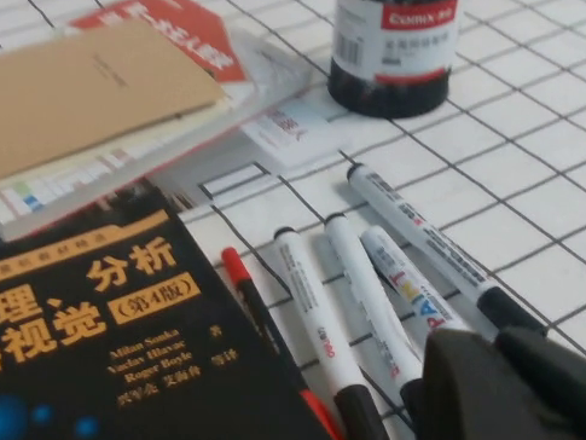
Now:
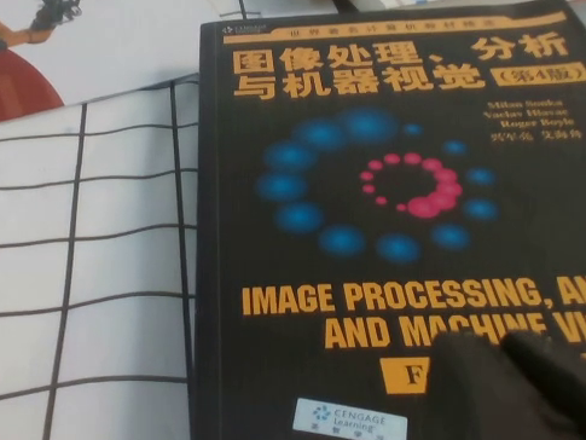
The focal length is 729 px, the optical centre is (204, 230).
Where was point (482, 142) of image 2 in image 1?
[111, 410]
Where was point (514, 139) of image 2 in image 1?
[140, 397]
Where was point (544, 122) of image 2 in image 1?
[165, 364]
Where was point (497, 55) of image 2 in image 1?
[112, 281]
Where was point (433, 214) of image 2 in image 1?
out of view
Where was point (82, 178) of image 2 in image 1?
out of view
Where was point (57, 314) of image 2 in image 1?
out of view
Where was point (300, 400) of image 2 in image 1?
out of view
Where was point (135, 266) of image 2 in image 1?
out of view
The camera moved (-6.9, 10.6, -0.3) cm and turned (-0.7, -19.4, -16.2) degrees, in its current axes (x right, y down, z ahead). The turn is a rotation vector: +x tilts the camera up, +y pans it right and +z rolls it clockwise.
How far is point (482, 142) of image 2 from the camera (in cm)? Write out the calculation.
Match in image 1: (111, 410)
Lens distortion: small
With the camera's turn undone = (111, 410) rotated by (0.7, 19.4, 16.2) degrees = (311, 403)
Disparity in y = 403 − 142 = 261 px
Pixels from centre = 403 − 230 = 173 px
Depth = (focal length × move down − pixels from centre × move ahead) ÷ disparity = (729 × 10.6 − 173 × (-0.3)) ÷ 261 = (7727.4 − (-51.9)) ÷ 261 = 7779.3 ÷ 261 = 29.8 cm
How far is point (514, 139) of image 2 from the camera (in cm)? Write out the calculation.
Match in image 1: (140, 397)
Lens distortion: small
With the camera's turn undone = (140, 397) rotated by (0.7, 19.4, 16.2) degrees = (343, 401)
Disparity in y = 401 − 139 = 262 px
Pixels from centre = 401 − 230 = 171 px
Depth = (focal length × move down − pixels from centre × move ahead) ÷ disparity = (729 × 10.6 − 171 × (-0.3)) ÷ 262 = (7727.4 − (-51.3)) ÷ 262 = 7778.7 ÷ 262 = 29.7 cm
